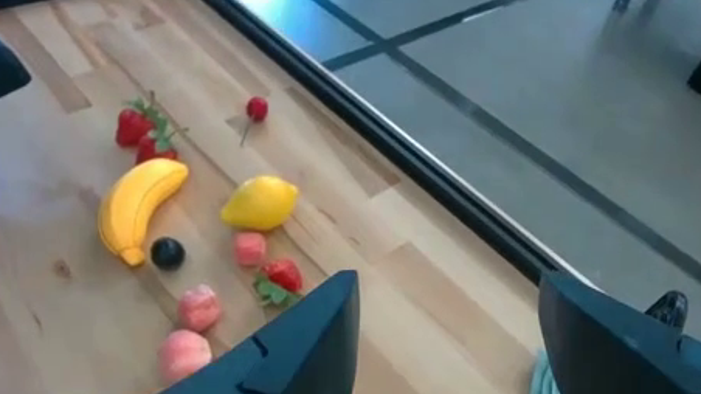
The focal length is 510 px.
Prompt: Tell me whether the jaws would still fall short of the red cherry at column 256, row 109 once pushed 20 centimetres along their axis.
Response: yep

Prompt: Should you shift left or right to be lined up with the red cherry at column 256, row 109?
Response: left

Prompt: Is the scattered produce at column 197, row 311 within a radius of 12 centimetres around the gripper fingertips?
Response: nope

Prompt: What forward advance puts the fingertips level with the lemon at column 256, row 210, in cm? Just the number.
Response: 27.0

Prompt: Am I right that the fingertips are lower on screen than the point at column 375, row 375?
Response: nope

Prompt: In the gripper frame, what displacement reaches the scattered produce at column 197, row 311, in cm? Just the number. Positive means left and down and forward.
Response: (15.8, 13.1, 19.9)

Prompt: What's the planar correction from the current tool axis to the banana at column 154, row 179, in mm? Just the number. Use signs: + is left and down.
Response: (218, 65)

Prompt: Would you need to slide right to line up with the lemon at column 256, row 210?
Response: nope

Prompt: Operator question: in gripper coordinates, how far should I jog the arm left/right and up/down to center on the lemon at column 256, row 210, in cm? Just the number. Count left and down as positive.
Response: (13.4, 8.6)

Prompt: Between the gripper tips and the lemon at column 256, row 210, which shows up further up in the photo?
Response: the lemon at column 256, row 210

